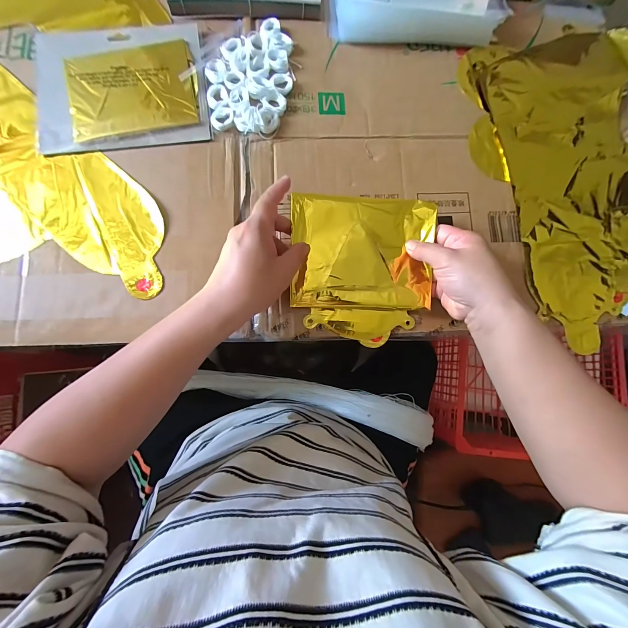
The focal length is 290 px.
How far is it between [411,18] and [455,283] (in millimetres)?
375

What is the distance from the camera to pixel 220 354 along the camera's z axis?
1023 mm

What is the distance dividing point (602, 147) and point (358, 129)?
311 millimetres

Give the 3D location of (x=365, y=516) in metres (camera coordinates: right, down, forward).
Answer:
(0.040, 0.156, 0.224)

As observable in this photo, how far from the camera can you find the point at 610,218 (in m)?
0.364

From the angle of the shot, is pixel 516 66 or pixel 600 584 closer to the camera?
pixel 600 584

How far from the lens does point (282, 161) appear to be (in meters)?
0.357

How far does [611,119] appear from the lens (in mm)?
374

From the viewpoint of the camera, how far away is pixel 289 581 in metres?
0.170

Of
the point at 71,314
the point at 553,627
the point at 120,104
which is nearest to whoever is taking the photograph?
the point at 553,627

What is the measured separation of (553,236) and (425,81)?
26.0 cm

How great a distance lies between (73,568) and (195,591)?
0.084 meters

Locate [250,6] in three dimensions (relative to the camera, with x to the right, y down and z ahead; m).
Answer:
(-0.083, -0.403, 0.381)

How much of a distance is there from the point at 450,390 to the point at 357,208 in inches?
19.43

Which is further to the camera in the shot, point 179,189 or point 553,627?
point 179,189

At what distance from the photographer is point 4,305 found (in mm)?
318

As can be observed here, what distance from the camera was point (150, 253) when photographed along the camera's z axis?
12.93 inches

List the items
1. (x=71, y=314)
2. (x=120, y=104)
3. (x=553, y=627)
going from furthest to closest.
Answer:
(x=120, y=104) → (x=71, y=314) → (x=553, y=627)

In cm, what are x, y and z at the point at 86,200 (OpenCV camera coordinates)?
(-26.5, -13.1, 33.8)

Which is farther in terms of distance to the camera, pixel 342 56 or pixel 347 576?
pixel 342 56

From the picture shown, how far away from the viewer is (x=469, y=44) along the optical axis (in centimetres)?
39.6

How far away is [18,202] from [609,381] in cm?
106.9

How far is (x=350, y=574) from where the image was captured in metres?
0.183
